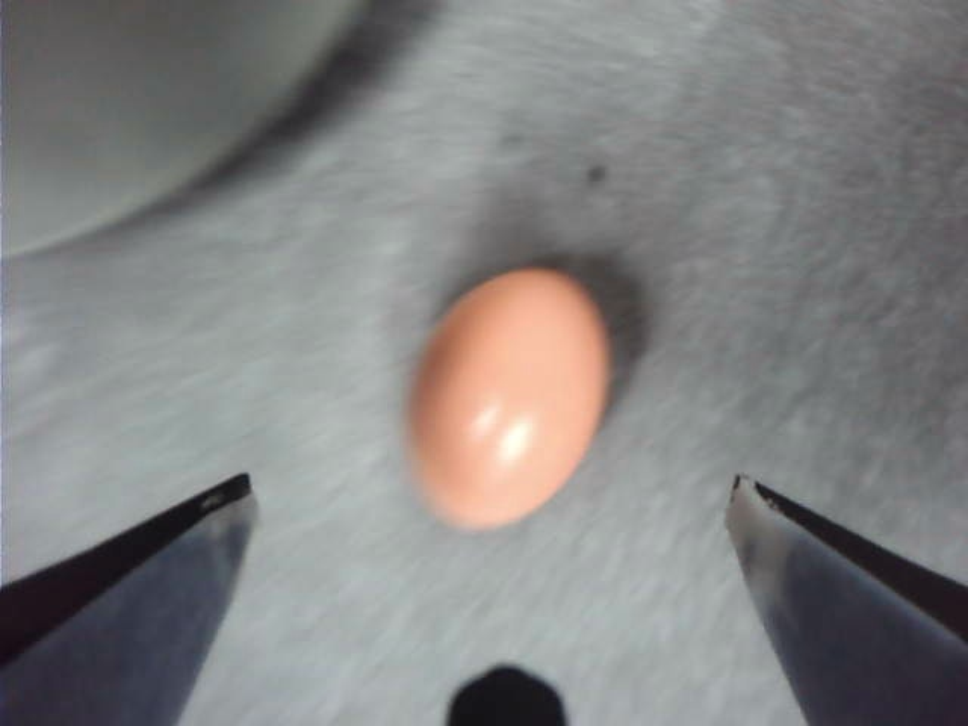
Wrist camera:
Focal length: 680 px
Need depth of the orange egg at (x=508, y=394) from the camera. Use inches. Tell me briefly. Around 5.6 inches.
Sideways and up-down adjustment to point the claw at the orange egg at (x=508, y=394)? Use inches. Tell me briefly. 0.1 inches to the right and 0.6 inches up, roughly.
